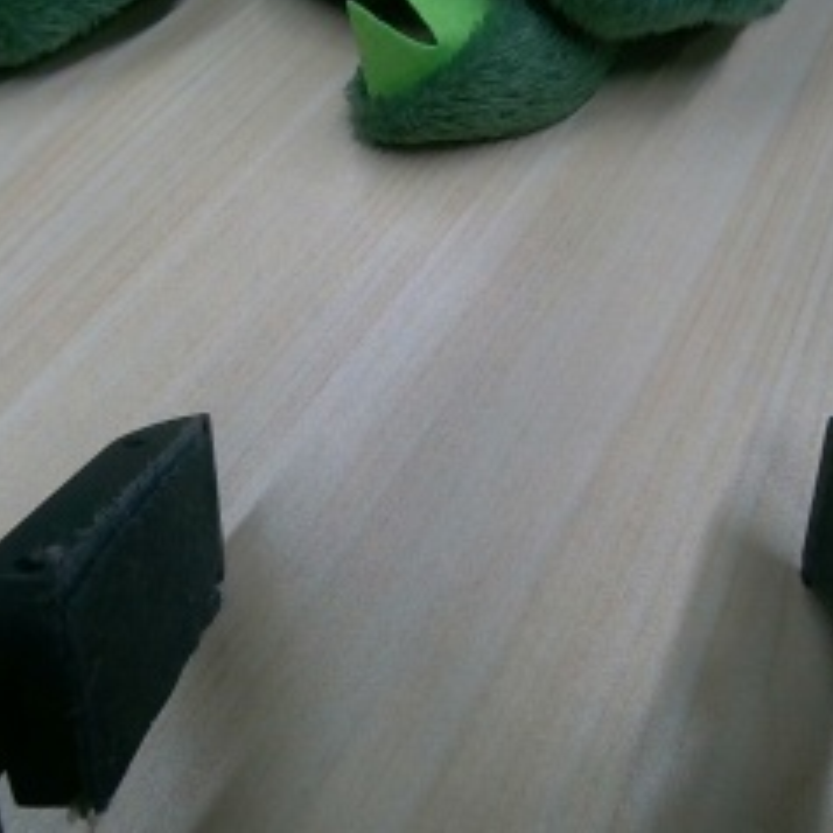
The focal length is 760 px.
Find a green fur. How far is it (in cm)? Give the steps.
Pixel: (526, 71)
Endpoints: (376, 141), (569, 35)
Size in pixels = sqrt((569 - 376)^2 + (141 - 35)^2) = 220 px
Physical size: about 4.0 cm
Depth = focal length * physical size / size in pixels = 760 * 4.0 / 220 = 13.8 cm
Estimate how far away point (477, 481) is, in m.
0.110
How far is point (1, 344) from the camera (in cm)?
12.0
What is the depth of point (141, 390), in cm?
11.6
